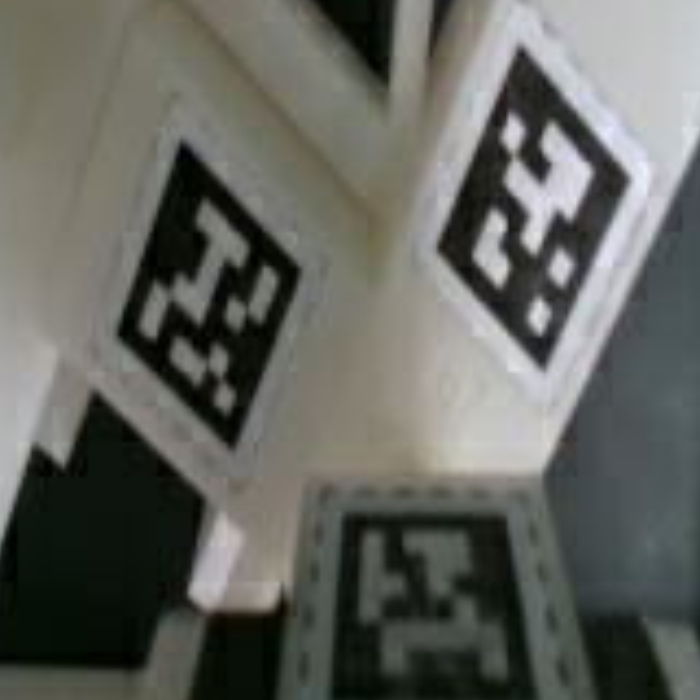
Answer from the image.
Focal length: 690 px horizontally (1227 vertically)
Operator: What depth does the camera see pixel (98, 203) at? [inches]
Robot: 4.0 in
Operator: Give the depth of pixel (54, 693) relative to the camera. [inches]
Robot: 8.9 in
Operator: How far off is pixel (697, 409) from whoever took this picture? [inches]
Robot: 8.3 in
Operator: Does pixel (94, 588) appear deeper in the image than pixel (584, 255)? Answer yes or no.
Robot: yes
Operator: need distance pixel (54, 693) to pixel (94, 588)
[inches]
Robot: 0.8 in
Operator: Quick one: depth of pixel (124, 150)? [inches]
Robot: 4.0 in
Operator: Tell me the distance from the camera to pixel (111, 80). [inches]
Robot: 3.9 in
